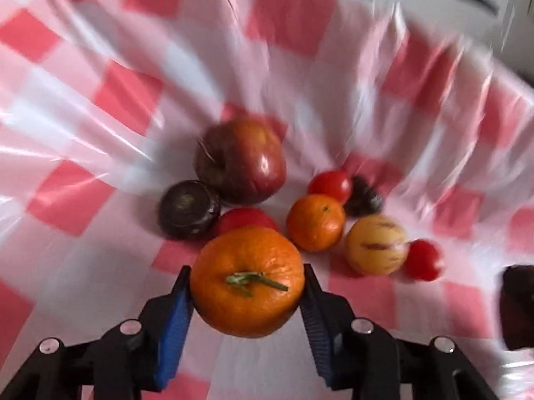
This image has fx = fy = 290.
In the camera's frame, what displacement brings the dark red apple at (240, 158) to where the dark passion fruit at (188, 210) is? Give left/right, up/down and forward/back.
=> 0.032 meters left, then 0.033 meters down, then 0.006 meters back
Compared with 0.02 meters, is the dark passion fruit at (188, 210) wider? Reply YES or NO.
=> YES
